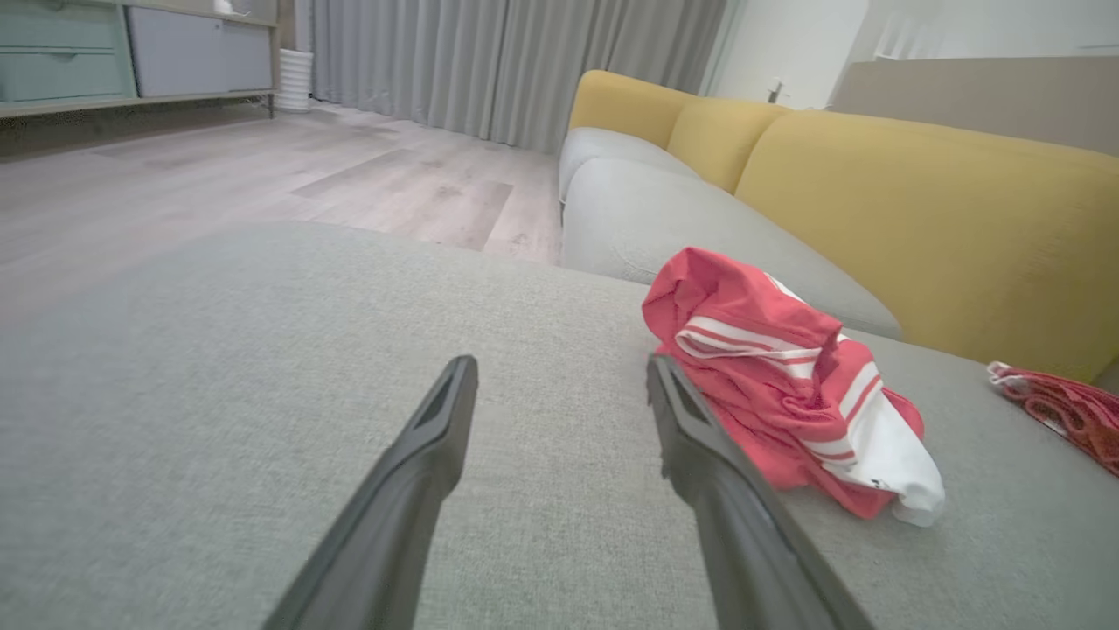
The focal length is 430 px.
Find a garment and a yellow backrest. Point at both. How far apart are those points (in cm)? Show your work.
Garment: at (825, 430), depth ≈ 21.7 cm
Yellow backrest: at (962, 217), depth ≈ 71.5 cm
Difference in the image plane ≈ 61.7 cm
Depth difference = 71.5 - 21.7 = 49.8 cm
Distance = sqrt(difference in the image plane^2 + depth difference^2) = sqrt(61.7^2 + 49.8^2) = 79.3 cm
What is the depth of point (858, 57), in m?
1.653
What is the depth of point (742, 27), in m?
2.749
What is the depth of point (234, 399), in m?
0.220
